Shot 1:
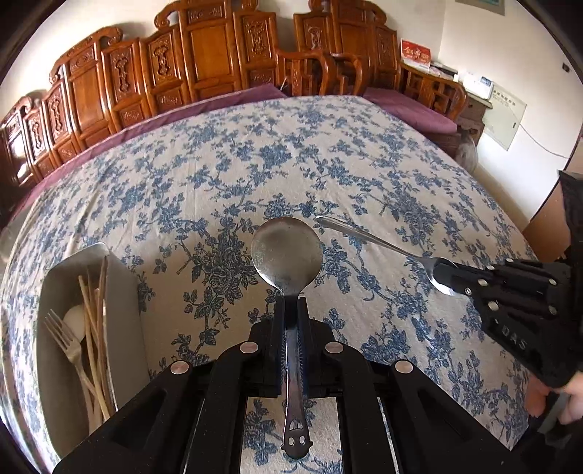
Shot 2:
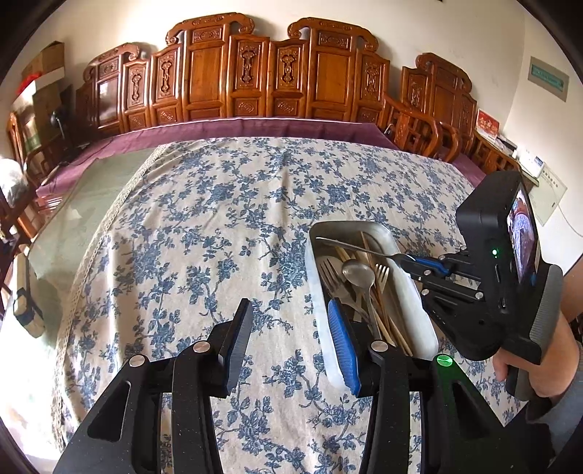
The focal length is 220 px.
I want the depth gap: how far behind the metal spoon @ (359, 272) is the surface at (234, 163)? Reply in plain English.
The depth offset of the surface at (234, 163) relative to the metal spoon @ (359, 272) is 0.206 m.
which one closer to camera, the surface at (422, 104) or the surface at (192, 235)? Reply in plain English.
Measured from the camera, the closer of the surface at (422, 104) and the surface at (192, 235) is the surface at (192, 235).
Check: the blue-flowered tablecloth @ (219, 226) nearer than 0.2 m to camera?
No
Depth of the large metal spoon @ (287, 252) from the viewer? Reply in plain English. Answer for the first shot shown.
The z-distance from the camera to the large metal spoon @ (287, 252) is 0.141 m.
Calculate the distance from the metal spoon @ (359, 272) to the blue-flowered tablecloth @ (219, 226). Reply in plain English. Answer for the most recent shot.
Measured in 3D, the distance from the metal spoon @ (359, 272) to the blue-flowered tablecloth @ (219, 226) is 0.228 m.
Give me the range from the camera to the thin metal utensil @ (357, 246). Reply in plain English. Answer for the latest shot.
The thin metal utensil @ (357, 246) lies at roughly 0.311 m from the camera.
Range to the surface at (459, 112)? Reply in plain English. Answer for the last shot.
From the lens, the surface at (459, 112) is about 1.031 m away.
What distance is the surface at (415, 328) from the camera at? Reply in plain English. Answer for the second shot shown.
Seen from the camera, the surface at (415, 328) lies at a depth of 0.233 m.
